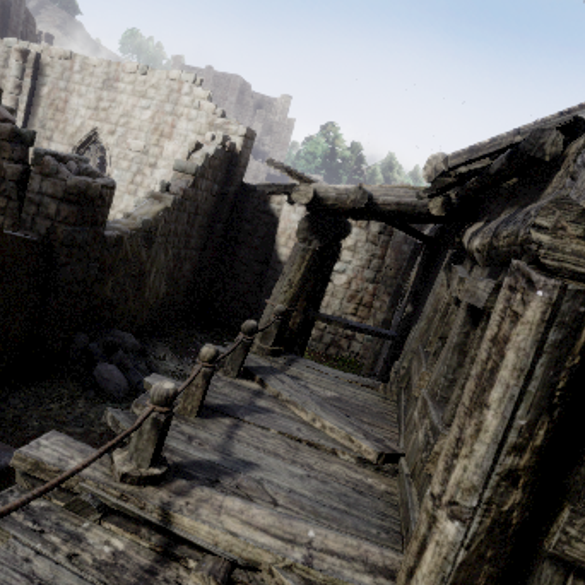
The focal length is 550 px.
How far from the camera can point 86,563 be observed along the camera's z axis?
3.28m

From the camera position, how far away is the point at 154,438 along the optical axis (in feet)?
13.2

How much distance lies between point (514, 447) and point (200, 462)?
8.13 ft

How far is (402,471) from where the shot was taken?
17.7 ft

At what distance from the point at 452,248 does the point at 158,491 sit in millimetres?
6316

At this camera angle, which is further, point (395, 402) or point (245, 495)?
point (395, 402)

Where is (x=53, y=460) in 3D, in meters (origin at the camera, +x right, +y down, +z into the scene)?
(-1.83, 1.29, 3.96)

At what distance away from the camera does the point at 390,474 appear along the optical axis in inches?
219

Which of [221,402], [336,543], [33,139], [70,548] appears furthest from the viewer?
[33,139]

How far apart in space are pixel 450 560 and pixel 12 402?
28.8ft

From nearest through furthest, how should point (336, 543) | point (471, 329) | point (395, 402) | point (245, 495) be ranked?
point (336, 543) → point (245, 495) → point (471, 329) → point (395, 402)

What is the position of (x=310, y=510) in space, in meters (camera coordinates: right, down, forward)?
(0.10, 1.70, 4.42)

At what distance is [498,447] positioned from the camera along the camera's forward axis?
3.37 metres

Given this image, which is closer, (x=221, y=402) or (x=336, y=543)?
(x=336, y=543)

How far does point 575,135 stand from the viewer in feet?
13.2

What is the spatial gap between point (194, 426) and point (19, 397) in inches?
249

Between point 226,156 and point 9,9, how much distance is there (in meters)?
23.0

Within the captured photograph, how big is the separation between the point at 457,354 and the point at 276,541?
7.80ft

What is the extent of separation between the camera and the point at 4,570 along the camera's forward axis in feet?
9.66

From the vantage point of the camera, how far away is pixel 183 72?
2012 cm

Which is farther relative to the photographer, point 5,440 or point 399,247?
point 399,247

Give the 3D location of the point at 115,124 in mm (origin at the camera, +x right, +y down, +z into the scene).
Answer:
(-7126, -6765, 20857)

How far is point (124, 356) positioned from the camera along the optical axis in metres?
12.4
